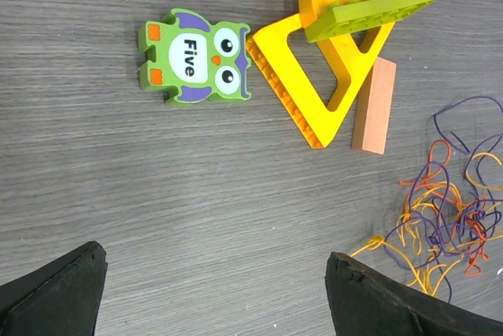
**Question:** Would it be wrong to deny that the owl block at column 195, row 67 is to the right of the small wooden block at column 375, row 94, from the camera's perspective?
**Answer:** No.

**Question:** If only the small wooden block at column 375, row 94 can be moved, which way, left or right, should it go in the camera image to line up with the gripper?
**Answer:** Left.

